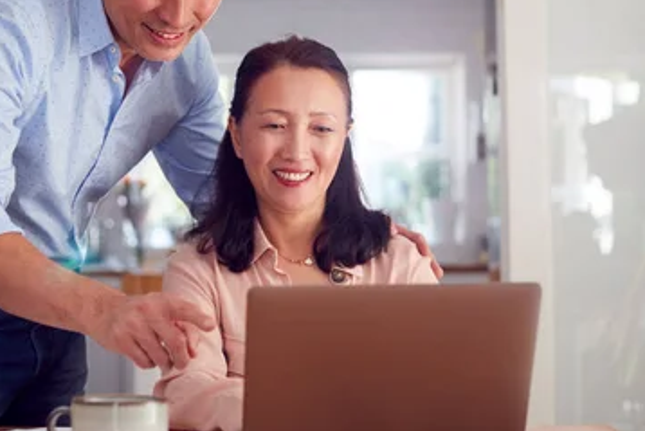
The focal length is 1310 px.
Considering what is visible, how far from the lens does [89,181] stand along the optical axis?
2093 millimetres

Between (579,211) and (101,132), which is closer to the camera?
(101,132)

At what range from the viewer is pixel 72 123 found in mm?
1973

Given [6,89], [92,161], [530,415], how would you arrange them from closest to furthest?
[6,89], [92,161], [530,415]

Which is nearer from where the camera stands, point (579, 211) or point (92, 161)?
point (92, 161)

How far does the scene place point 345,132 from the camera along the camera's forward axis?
216 cm

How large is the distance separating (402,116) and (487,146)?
946 millimetres

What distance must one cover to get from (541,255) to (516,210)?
0.15m

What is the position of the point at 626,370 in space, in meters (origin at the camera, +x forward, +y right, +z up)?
(3.96, 0.90, -0.46)

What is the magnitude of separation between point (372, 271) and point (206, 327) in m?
0.82

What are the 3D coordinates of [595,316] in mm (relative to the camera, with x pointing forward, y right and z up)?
(3953, 806, -298)

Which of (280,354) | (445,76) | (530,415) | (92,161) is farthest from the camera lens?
(445,76)

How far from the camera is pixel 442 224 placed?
7.69 m

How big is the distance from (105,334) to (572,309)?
2.74 m

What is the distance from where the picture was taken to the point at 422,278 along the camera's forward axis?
2.06 meters

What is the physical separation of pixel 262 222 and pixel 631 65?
218 centimetres

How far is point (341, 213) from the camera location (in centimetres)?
209

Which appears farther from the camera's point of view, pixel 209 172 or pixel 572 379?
pixel 572 379

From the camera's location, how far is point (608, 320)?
3956 millimetres

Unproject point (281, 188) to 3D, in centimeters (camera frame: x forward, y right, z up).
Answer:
(204, -6, 4)

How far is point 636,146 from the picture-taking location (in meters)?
3.97

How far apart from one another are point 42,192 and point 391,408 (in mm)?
847

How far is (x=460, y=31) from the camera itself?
329 inches
